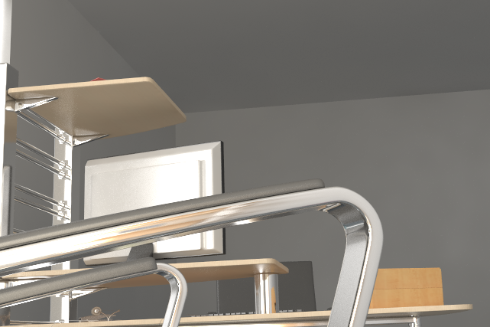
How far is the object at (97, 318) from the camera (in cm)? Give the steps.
Opposite edges: (79, 318), (114, 317)
True span ≈ 12.9 cm
Span in the image = √((114 - 79)² + (318 - 317)²) = 35 px
Focal length ≈ 680 px
Distance from the camera = focal length × true span / span in the image = 680 × 12.9 / 35 = 250.6 cm
